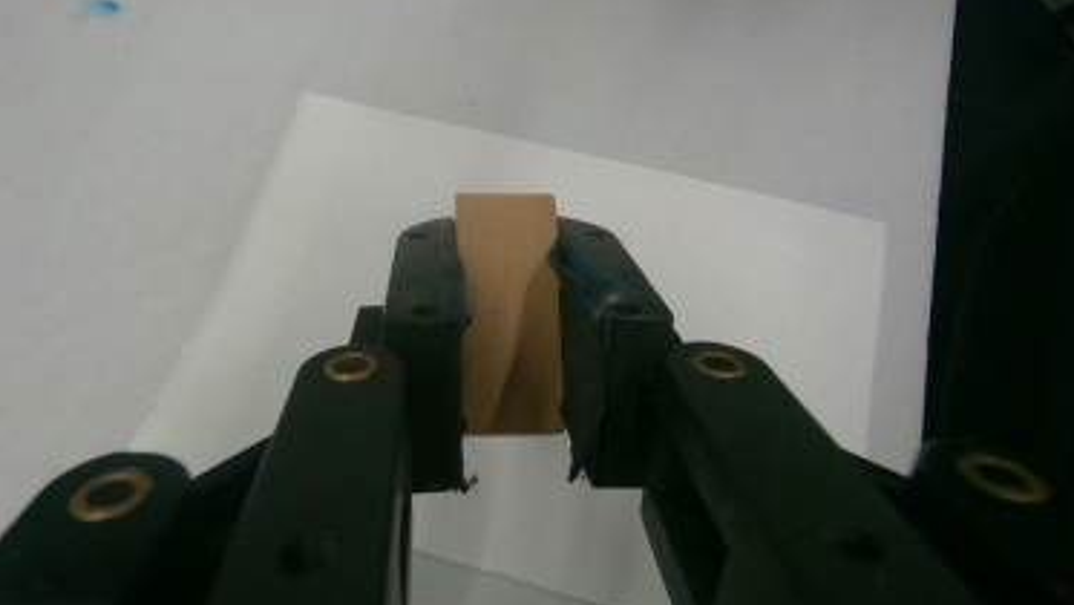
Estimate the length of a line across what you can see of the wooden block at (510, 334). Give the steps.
Physical size: about 3.9 cm
Opposite edges: (506, 195), (513, 434)
Size in the image = sqrt((513 - 506)^2 + (434 - 195)^2) = 239 px
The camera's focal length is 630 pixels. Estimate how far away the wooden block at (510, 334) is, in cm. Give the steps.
Distance from the camera = focal length * physical size / size in the image = 630 * 3.9 / 239 = 10.3 cm
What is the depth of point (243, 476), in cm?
7.3
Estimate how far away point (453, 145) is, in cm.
15.8
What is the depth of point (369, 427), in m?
0.07
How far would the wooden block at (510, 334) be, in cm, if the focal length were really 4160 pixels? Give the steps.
Distance from the camera = focal length * physical size / size in the image = 4160 * 3.9 / 239 = 67.9 cm
